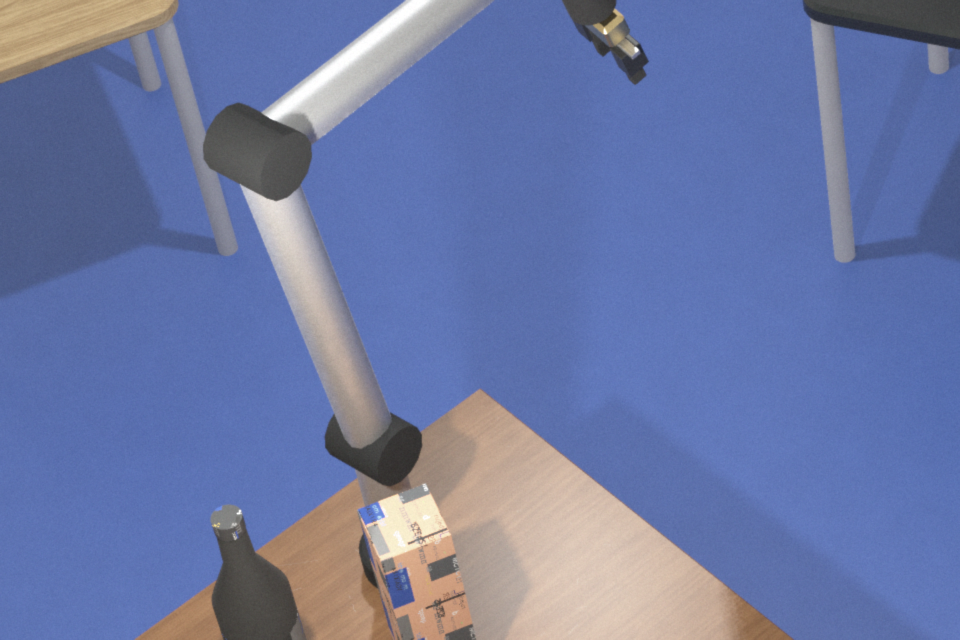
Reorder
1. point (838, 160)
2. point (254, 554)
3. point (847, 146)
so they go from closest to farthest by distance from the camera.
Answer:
1. point (254, 554)
2. point (838, 160)
3. point (847, 146)

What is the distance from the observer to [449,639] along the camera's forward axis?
3.207m

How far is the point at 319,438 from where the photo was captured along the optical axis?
4.343 metres

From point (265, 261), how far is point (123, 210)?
9.76 inches

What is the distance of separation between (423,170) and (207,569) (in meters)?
0.738

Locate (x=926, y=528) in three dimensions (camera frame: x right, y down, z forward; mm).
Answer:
(551, 257, 4092)

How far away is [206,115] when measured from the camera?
4.805 metres

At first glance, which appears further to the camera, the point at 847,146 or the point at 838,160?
the point at 847,146

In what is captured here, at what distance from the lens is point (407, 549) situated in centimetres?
310.0

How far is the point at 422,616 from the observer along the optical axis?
3170mm

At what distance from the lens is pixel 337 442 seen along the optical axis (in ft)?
10.599

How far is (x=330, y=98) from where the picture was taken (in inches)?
115.42

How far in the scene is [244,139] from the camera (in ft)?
9.461

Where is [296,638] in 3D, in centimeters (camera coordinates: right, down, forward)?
(-17.5, 30.4, 316.5)

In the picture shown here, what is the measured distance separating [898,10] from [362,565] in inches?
44.43

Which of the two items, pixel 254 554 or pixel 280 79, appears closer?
pixel 254 554

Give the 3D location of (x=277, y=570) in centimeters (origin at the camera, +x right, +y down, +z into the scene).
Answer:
(-19.1, 23.7, 313.5)

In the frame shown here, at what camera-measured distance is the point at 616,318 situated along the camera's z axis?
14.471 ft

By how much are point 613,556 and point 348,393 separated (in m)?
0.370

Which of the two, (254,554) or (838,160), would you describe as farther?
(838,160)

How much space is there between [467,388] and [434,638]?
1187 millimetres

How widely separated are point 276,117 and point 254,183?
6.6 centimetres

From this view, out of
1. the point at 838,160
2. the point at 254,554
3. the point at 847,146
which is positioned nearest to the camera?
the point at 254,554
